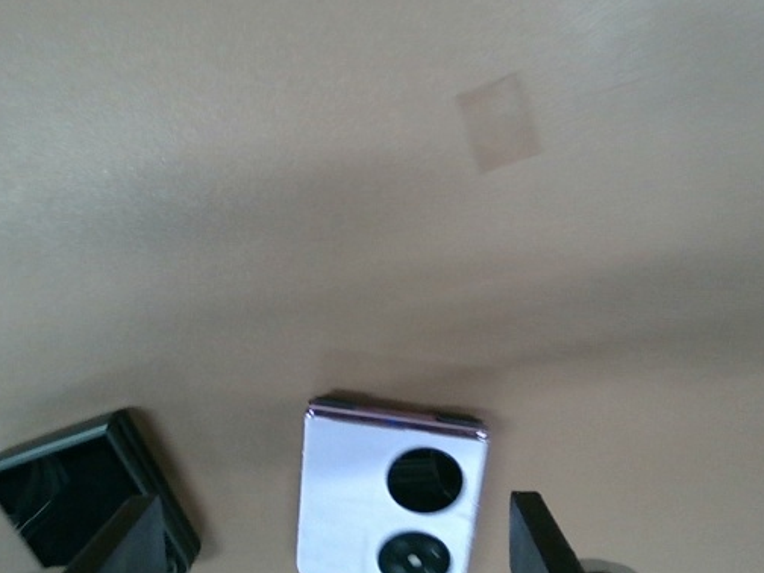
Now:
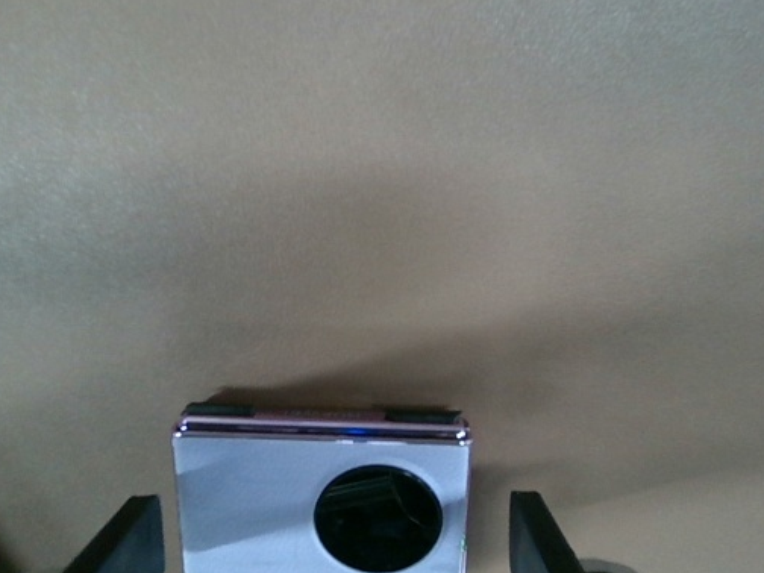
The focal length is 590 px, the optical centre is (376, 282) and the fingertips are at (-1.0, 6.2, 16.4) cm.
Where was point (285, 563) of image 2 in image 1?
[365, 501]
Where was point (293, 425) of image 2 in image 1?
[379, 417]
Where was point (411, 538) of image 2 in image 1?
[443, 494]
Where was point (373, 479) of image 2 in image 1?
[424, 455]
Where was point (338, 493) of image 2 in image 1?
[402, 461]
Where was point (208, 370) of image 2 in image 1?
[327, 377]
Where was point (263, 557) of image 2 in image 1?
[351, 496]
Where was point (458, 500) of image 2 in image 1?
[476, 474]
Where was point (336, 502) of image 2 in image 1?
[400, 467]
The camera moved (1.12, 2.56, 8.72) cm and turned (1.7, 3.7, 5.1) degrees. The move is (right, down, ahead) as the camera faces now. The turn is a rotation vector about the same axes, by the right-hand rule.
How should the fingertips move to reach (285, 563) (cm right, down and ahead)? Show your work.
Match in image 1: (365, 501)
Lens distortion: small
Corrected for the turn = (365, 501) rotated by (-1.7, -3.7, -5.1) degrees = (347, 523)
Parallax in x = 347 − 285 = 62 px
Pixels from centre = 347 − 376 = -29 px
Depth = (focal length × move right − pixels from centre × move ahead) ÷ parallax = (590 × 1.12 − (-29) × 8.72) ÷ 62 = (660.8 − (-252.88)) ÷ 62 = 913.68 ÷ 62 = 14.7 cm
Right of the camera = (x − centre x) × depth ÷ focal length = (285 − 376) × 14.7 ÷ 590 = -2.3 cm
Down from the camera = (y − centre y) × depth ÷ focal length = (563 − 282) × 14.7 ÷ 590 = 7.0 cm
From the fingertips = (right, down, depth) − fingertips = (-2.3, 7.0, 14.7) − (-1.0, 6.2, 16.4) = (-1.3, 0.8, -1.7) cm
If I closed now, would that point be between the fingertips? yes
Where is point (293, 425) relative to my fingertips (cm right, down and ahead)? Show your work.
Match in image 1: (379, 417)
Lens distortion: small
Corrected for the turn = (379, 417) rotated by (-1.7, -3.7, -5.1) degrees = (354, 437)
Parallax in x = 354 − 293 = 61 px
Pixels from centre = 354 − 376 = -22 px
Depth = (focal length × move right − pixels from centre × move ahead) ÷ parallax = (590 × 1.12 − (-22) × 8.72) ÷ 61 = (660.8 − (-191.84)) ÷ 61 = 852.64 ÷ 61 = 14.0 cm
Right of the camera = (x − centre x) × depth ÷ focal length = (293 − 376) × 14.0 ÷ 590 = -2.0 cm
Down from the camera = (y − centre y) × depth ÷ focal length = (425 − 282) × 14.0 ÷ 590 = 3.4 cm
From the fingertips = (right, down, depth) − fingertips = (-2.0, 3.4, 14.0) − (-1.0, 6.2, 16.4) = (-1.0, -2.8, -2.4) cm
If I closed now, would that point be between the fingertips? no
